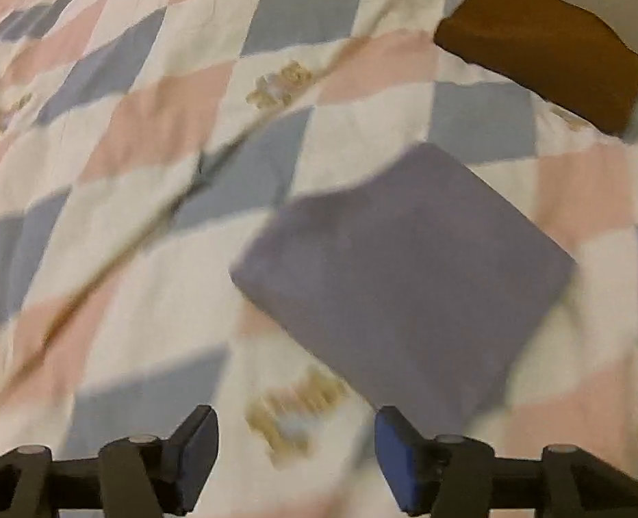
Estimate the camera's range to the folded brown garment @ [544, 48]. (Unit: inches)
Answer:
22.0 inches.
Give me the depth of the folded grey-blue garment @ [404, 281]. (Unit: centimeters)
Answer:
38.1 centimeters.
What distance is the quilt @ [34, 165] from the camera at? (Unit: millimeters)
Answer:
503 millimeters.
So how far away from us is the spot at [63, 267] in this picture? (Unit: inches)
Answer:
17.1 inches.
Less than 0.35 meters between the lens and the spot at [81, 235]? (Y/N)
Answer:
N.
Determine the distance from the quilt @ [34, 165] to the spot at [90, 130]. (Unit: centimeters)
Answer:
7.4 centimeters.
